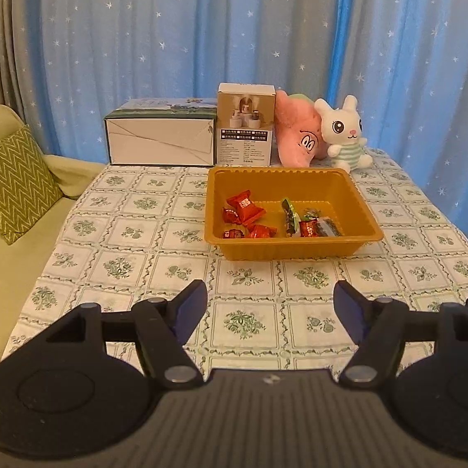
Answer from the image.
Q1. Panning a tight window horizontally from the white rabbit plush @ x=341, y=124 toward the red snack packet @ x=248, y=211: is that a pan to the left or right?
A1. left

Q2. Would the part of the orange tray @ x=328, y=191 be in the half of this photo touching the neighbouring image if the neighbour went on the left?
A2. no

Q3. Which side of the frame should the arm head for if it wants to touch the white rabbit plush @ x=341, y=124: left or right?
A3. right

